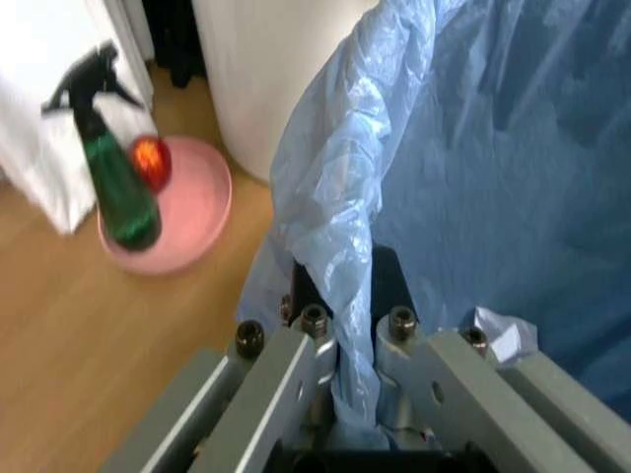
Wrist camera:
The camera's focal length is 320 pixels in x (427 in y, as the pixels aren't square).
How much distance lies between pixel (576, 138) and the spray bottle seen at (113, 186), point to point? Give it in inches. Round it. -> ~19 inches
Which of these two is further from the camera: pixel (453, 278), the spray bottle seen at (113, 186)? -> the spray bottle seen at (113, 186)
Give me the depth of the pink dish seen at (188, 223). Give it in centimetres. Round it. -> ~52 centimetres
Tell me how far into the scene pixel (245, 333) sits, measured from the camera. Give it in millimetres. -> ~92 millimetres
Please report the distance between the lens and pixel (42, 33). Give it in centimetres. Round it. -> ~39 centimetres
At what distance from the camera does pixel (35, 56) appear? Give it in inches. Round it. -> ~16 inches
